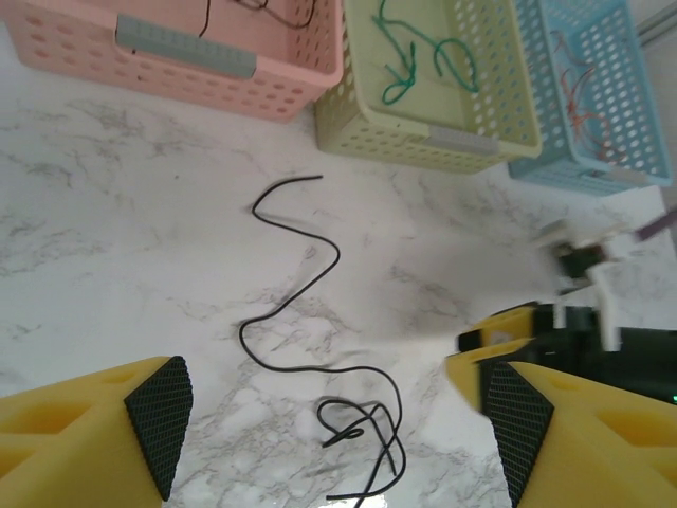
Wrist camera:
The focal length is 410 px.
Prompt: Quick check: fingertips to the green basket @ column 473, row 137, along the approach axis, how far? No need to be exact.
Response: 28 cm.

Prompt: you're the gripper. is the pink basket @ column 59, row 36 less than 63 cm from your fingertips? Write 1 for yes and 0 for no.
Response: 1

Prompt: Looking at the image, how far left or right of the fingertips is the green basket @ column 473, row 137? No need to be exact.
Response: 11 cm to the right.

